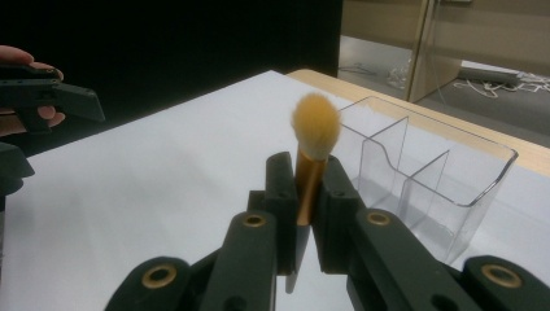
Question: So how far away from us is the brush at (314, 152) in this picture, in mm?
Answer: ~80 millimeters.

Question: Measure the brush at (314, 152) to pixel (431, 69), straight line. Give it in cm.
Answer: ~205.4 centimeters.

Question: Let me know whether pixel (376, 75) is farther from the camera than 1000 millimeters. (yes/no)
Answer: Yes.

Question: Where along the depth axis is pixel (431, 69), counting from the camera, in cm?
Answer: ~179.3 centimeters.

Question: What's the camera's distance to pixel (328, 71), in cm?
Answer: ~154.9 centimeters.

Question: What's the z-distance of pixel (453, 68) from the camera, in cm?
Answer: ~200.3 centimeters.

